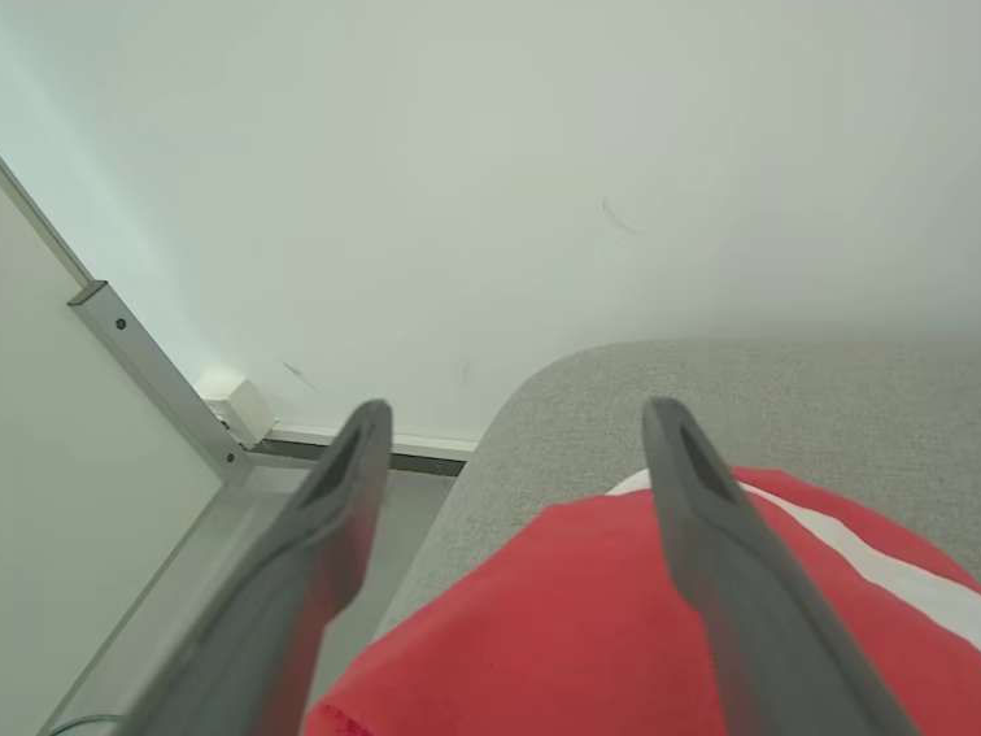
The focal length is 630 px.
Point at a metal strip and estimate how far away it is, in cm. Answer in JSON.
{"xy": [99, 305], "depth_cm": 67.9}
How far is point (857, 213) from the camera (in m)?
0.435
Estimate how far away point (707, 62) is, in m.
0.412
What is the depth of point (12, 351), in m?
0.611
